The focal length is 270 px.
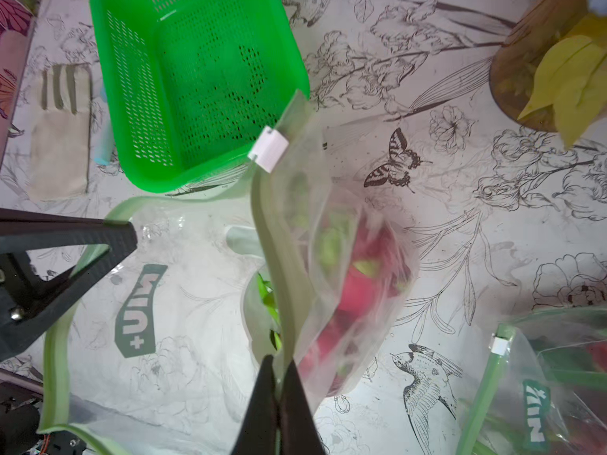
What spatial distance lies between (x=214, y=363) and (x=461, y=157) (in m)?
0.44

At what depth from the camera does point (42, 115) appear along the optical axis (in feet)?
1.51

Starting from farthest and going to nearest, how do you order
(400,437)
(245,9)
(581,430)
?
(245,9)
(400,437)
(581,430)

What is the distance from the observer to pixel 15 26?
52.8 centimetres

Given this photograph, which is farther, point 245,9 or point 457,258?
point 245,9

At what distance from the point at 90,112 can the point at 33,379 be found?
0.46m

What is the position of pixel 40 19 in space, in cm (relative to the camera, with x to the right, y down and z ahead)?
(-56.8, -41.8, 50.2)

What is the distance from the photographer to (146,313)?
410 mm

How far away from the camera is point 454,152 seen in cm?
38.0

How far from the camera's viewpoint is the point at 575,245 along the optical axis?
0.35 m

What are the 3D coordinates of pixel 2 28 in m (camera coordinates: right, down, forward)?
(-0.665, -0.411, 0.508)

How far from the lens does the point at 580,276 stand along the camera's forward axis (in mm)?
351

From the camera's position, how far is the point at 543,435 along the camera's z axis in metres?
0.27

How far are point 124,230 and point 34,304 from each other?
0.06 m

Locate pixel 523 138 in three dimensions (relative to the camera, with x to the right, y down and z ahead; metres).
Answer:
(0.282, -0.108, 0.373)

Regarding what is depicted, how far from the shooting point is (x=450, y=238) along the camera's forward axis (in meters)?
0.37

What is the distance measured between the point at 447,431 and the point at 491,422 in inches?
3.31

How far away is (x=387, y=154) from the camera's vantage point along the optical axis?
0.39 metres

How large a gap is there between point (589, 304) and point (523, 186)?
14.3 cm

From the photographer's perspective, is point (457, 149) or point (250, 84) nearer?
point (457, 149)

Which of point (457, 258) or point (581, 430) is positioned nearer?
point (581, 430)

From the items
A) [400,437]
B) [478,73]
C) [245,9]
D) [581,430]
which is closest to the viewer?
[581,430]

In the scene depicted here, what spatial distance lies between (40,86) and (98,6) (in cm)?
23.8
